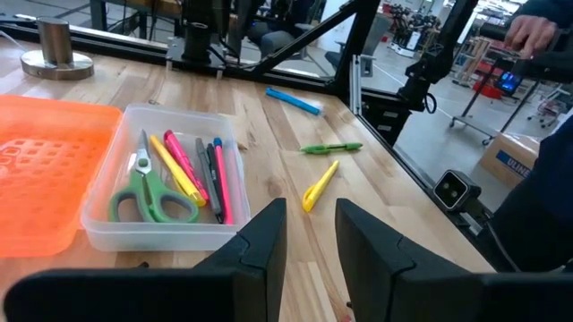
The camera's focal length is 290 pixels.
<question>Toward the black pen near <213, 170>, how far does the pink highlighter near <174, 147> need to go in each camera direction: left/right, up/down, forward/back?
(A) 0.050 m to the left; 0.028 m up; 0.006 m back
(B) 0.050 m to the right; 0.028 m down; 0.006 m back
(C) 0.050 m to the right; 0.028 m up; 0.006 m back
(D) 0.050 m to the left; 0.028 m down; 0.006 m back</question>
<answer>B</answer>
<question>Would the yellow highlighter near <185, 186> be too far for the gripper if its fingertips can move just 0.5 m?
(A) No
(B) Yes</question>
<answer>A</answer>
